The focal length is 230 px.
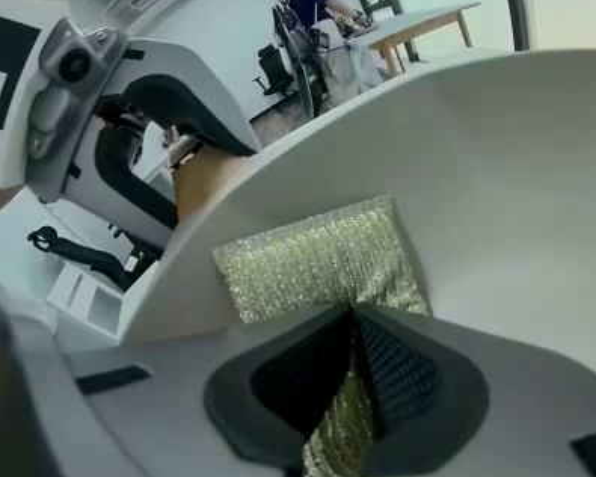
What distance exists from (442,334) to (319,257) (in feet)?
0.26

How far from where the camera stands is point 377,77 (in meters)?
1.01

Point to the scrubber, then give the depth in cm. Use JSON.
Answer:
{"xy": [307, 255], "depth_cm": 13.4}

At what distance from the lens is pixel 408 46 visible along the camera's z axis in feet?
5.97

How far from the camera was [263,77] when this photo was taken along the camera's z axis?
140.77 inches

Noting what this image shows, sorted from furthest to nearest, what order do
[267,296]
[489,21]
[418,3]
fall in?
[418,3] → [489,21] → [267,296]

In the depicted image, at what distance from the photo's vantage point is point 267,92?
3.48m

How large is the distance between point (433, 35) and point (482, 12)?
747 millimetres

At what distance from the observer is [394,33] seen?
797 millimetres

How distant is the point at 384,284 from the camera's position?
0.13 m

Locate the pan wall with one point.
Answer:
(587,210)

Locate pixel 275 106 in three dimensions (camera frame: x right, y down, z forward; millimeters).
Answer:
(-521, -2427, 3891)

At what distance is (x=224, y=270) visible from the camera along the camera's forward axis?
0.479 ft

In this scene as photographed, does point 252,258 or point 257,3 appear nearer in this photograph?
point 252,258

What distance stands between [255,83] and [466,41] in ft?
12.25

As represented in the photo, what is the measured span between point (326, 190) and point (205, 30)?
468.9 cm

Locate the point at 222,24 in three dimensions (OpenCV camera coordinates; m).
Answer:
(-1.508, -3.422, 2.874)

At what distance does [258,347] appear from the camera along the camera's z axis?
7.7cm

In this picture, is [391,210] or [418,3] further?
[418,3]
